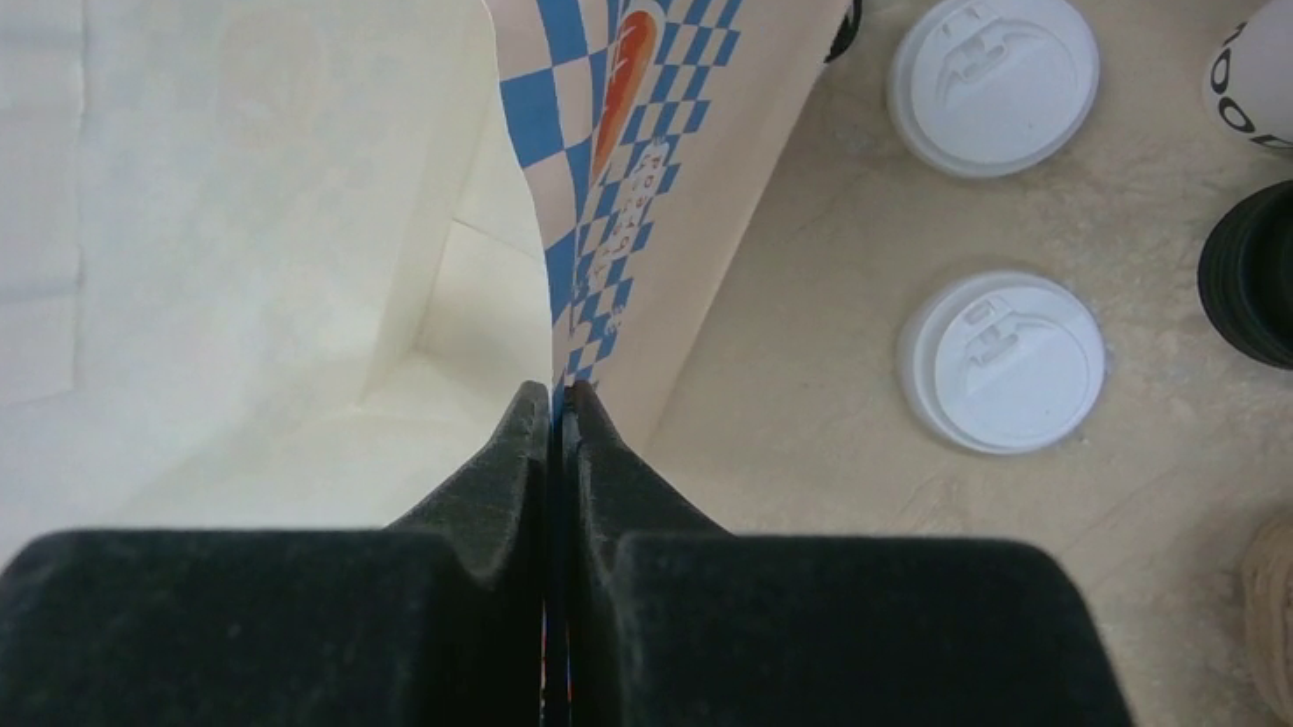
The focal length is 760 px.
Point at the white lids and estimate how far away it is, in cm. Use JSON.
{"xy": [1003, 359], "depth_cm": 36.1}
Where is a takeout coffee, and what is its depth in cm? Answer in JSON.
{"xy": [1250, 275], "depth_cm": 32.7}
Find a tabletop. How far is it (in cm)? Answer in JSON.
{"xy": [824, 465], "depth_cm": 40.8}
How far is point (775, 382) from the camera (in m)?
0.41
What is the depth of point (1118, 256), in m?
0.37
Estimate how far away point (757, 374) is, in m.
0.42
